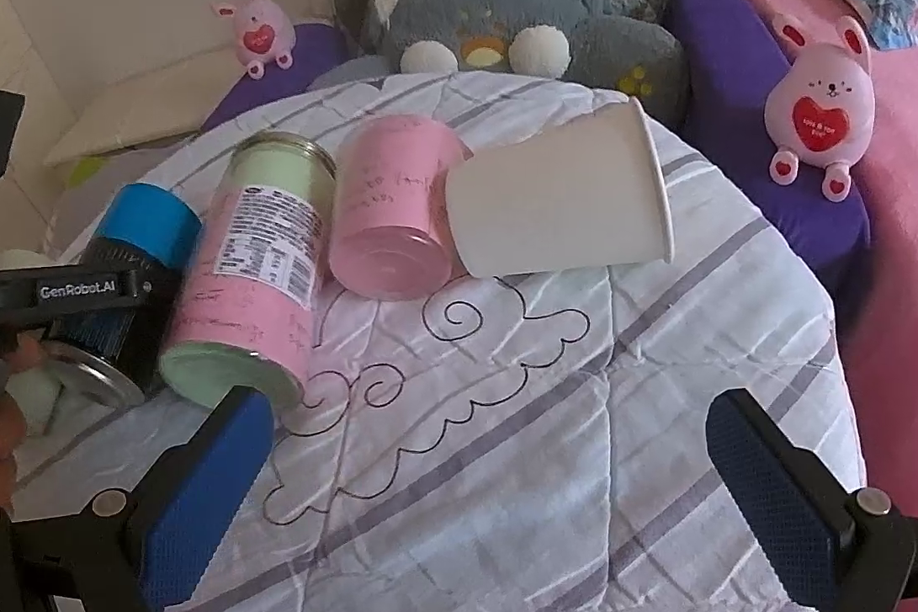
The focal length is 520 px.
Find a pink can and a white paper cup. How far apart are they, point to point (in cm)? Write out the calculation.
Pink can: pixel (396, 209), depth ≈ 22.0 cm
White paper cup: pixel (565, 196), depth ≈ 20.4 cm
Offset across the image ≈ 6.9 cm
Depth offset = 22.0 − 20.4 = 1.6 cm
Straight-line distance = √(offset across the image² + depth offset²) = √(6.9² + 1.6²) = 7.1 cm
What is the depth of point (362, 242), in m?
0.222
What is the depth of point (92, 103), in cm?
139.2
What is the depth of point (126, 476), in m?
0.201
